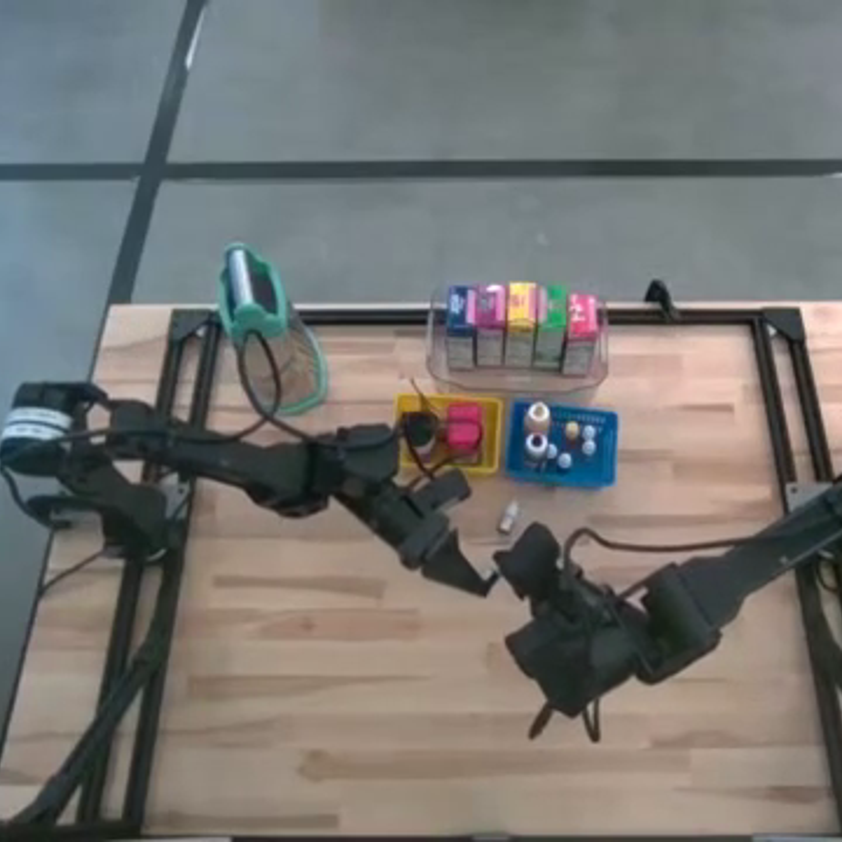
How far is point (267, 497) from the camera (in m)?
0.781
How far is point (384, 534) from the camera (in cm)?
80.3
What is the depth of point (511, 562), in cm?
70.1
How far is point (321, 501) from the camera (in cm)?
77.2
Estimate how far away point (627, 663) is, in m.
0.649
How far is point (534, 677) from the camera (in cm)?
74.0
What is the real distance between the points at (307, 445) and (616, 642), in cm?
38.6
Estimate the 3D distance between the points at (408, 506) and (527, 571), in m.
0.167
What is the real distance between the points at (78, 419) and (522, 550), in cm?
44.7
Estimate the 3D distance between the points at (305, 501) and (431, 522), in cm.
14.6
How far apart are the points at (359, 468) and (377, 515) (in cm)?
8.6
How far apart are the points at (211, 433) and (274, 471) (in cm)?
7.6
